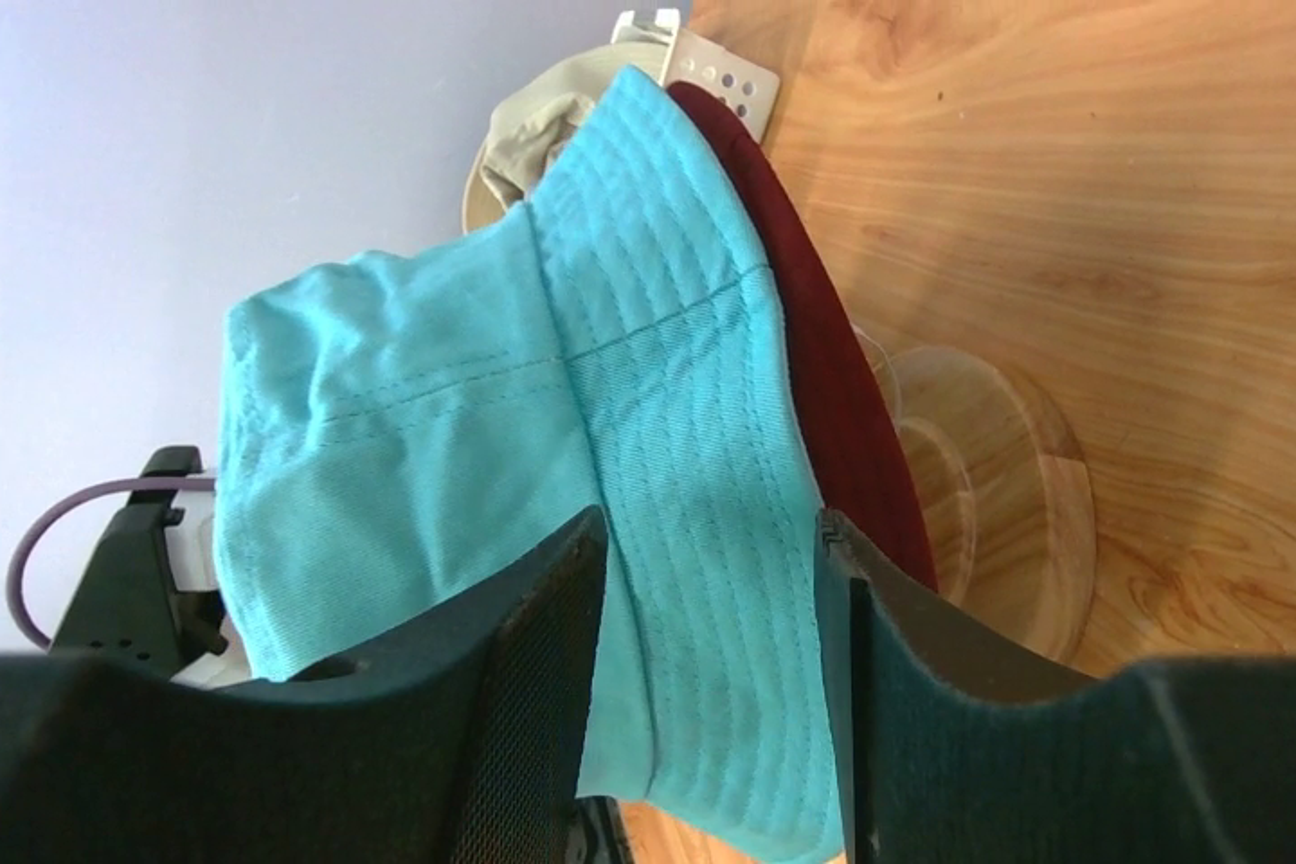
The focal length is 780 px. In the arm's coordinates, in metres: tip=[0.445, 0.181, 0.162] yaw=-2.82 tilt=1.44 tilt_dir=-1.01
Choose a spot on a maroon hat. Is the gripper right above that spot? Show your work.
Maroon hat: pixel (837, 400)
Where the gripper would land: (772, 539)
Offset right in the image ≈ 0.012 m
Offset up in the image ≈ 0.029 m
Image right, in the arm's axes = (cos(yaw), sin(yaw)) = (cos(-2.82), sin(-2.82)) = (-0.949, -0.316)
Image up, in the arm's axes = (-sin(yaw), cos(yaw)) = (0.316, -0.949)
Move = offset right · image right + offset up · image up = 0.012 · (-0.949, -0.316) + 0.029 · (0.316, -0.949) = (-0.002, -0.031) m
New position = tip + move = (0.445, 0.181) + (-0.002, -0.031) = (0.443, 0.150) m
Length of the move = √((-0.002)² + (-0.031)²) = 0.031 m
Lined up (within 0.02 m)? 0.031 ≥ 0.02, so no
